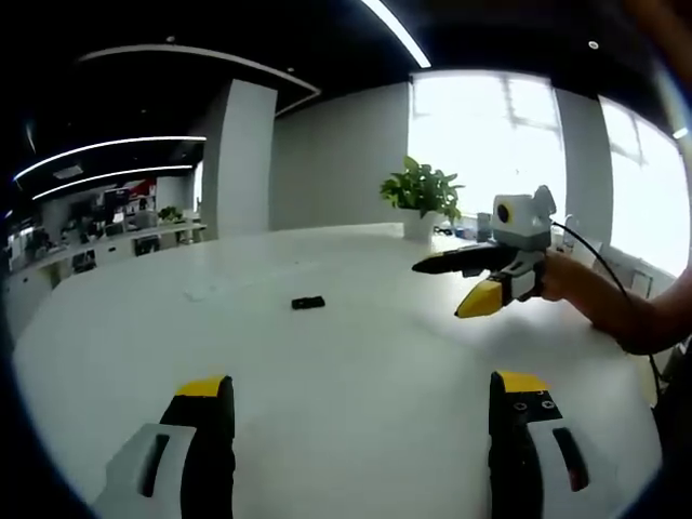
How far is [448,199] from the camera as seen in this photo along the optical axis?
884mm

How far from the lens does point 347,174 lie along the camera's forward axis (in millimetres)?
2620

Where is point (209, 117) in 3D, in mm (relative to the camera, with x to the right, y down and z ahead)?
(-1735, -1810, 1819)

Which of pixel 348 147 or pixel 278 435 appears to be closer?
pixel 278 435

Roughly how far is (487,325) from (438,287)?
0.14 metres

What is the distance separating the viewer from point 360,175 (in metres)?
2.54

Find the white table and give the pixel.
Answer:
(357, 378)

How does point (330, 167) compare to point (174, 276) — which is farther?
point (330, 167)

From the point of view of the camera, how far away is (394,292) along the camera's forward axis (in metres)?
0.35

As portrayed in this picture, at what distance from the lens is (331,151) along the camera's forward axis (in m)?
2.66

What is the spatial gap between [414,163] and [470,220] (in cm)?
143.5

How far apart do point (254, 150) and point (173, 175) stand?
159.70 inches

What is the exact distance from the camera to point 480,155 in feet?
6.14

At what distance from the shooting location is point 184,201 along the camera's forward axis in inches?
171.48

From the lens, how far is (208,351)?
169mm

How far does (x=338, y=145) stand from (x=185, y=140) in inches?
137.55

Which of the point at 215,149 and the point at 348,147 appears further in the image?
the point at 348,147

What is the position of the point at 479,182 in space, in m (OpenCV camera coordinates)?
(1.256, -0.899, 1.959)
